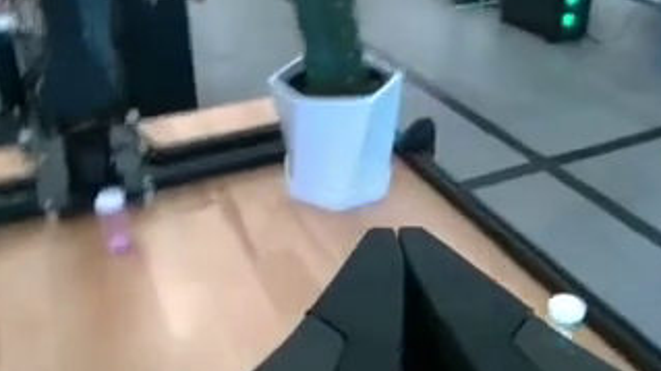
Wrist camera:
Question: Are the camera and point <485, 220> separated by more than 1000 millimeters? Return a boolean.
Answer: False

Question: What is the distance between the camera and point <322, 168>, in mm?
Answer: ~749 millimeters

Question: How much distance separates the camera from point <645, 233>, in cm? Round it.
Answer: ~243 centimeters

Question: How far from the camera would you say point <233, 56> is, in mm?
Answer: ~3675 millimeters

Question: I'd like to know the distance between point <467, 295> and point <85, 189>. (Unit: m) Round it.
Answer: ~0.75 meters

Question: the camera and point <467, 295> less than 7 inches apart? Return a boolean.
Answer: True

